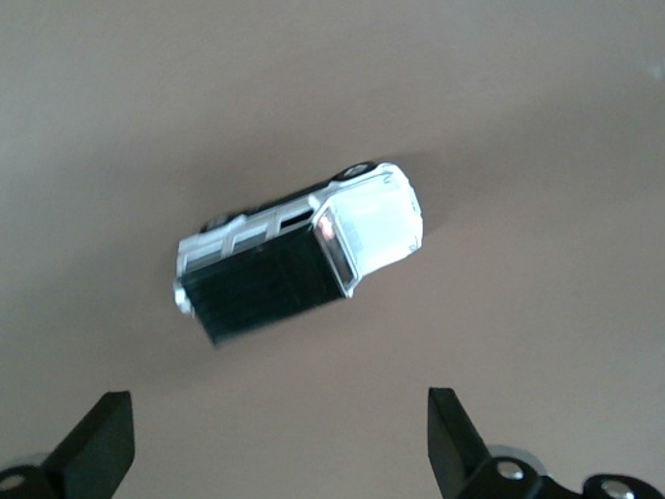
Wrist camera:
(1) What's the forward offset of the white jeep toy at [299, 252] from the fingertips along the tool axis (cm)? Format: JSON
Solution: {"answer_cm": 7.6}
